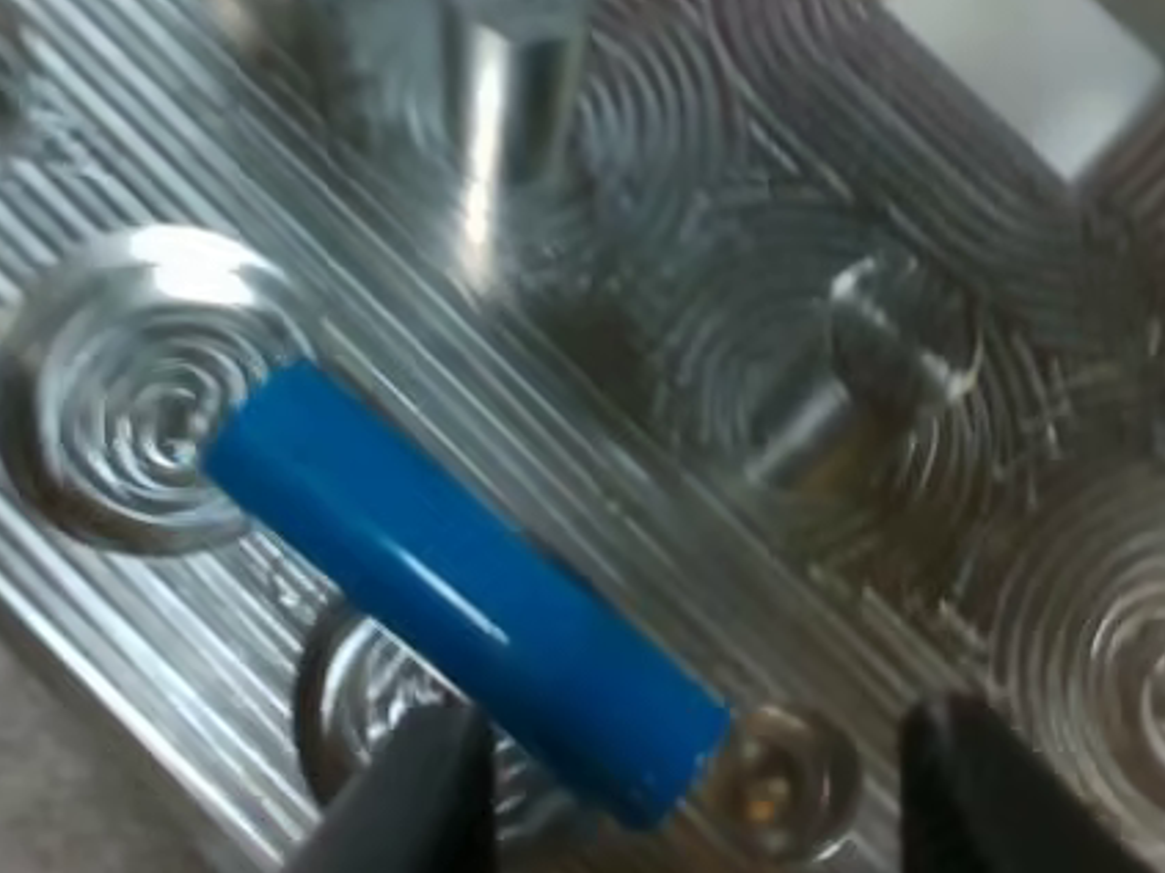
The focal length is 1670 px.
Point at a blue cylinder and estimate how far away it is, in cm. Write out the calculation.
Pixel: (312, 464)
Edges: (247, 403), (689, 784)
Span in the image = √((689 − 247)² + (784 − 403)²) = 584 px
Real span ≈ 6.4 cm
Distance from the camera = focal length × real span ÷ span in the image = 1670 × 6.4 ÷ 584 = 18.3 cm
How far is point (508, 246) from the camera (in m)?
0.212
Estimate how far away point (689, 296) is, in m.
0.213
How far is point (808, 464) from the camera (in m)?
0.208
